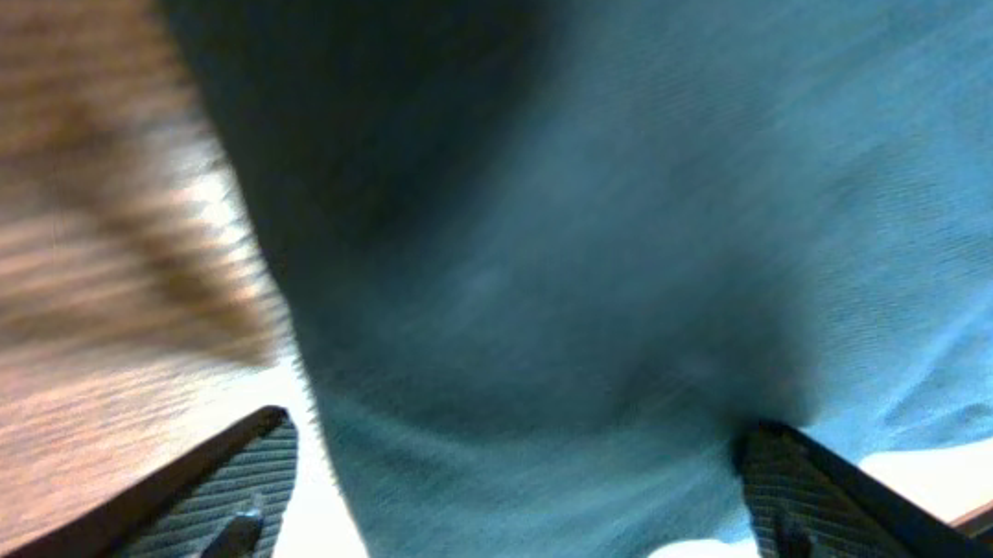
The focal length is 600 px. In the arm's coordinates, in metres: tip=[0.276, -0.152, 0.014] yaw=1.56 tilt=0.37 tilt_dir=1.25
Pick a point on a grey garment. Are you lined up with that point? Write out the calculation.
Grey garment: pixel (667, 146)
Where the gripper would land: (487, 364)
Error right in the image ~ 0.033 m
Error up in the image ~ 0.037 m
Image right, in the arm's axes = (cos(yaw), sin(yaw)) = (cos(1.56), sin(1.56)) = (0.011, 1.000)
Image up, in the arm's axes = (-sin(yaw), cos(yaw)) = (-1.000, 0.011)
Move = error right * image right + error up * image up = 0.033 * (0.011, 1.000) + 0.037 * (-1.000, 0.011) = (-0.037, 0.033) m
Target = tip + move = (0.276, -0.152) + (-0.037, 0.033) = (0.239, -0.119) m
Distance to move = sqrt((-0.037)**2 + 0.033**2) = 0.050 m
Lined up (within 0.02 m)? 0.050 >= 0.02, so no
